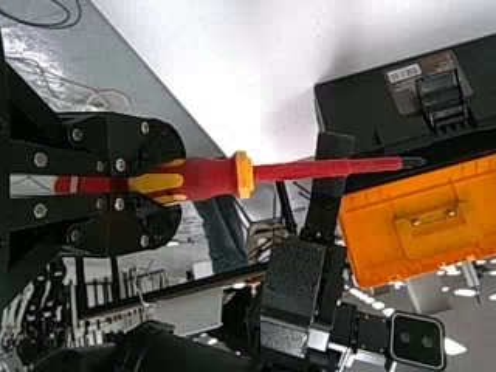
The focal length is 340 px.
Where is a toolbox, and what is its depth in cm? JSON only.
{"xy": [447, 106], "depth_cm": 47.1}
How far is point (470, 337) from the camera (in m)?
5.50
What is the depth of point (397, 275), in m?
0.60
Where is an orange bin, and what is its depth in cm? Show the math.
Pixel: (459, 213)
Endpoints: (432, 173), (456, 261)
Size in pixels = √((456 - 432)² + (261 - 173)²) = 91 px
True size ≈ 17.0 cm
Depth = focal length · true size / size in pixels = 340 · 17.0 / 91 = 63.5 cm
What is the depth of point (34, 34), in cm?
117.0
